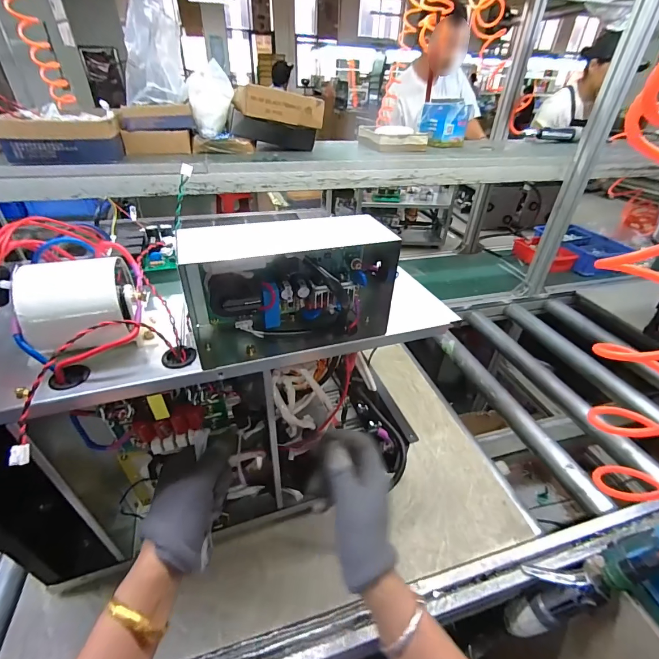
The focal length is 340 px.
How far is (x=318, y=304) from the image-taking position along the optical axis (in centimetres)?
33.4

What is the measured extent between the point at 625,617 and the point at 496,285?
34.79 inches

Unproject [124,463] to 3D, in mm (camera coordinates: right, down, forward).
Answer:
(-265, 173, 444)

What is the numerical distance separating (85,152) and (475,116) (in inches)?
74.16

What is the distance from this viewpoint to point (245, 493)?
0.491m

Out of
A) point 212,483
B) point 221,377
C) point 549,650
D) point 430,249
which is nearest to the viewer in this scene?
point 221,377

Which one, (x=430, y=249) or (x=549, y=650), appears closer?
(x=549, y=650)

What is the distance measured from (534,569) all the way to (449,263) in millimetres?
1023

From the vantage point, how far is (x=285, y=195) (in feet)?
6.023

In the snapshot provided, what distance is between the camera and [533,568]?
473 millimetres

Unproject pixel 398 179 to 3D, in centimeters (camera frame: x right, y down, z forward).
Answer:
(16.1, -34.8, 79.9)

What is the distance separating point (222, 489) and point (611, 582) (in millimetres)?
494

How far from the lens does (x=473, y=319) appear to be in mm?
1044

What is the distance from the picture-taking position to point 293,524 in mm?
516

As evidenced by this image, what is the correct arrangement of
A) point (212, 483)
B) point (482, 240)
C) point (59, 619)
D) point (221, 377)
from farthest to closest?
point (482, 240) → point (59, 619) → point (212, 483) → point (221, 377)

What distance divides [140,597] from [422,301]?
0.398 metres

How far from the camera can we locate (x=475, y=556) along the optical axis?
0.489 meters

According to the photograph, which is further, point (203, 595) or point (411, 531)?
point (411, 531)

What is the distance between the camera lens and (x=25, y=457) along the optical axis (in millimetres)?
258

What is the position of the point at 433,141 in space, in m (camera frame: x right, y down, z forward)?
(0.288, -0.522, 0.955)

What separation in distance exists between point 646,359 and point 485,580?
1.166 ft

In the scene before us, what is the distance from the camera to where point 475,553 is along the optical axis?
19.43 inches
